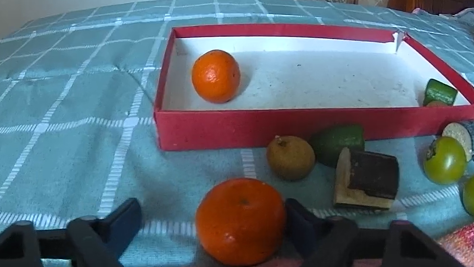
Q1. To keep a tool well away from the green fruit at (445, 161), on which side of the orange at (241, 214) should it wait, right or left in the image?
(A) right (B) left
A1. B

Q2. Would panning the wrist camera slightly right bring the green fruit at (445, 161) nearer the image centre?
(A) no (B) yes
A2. B

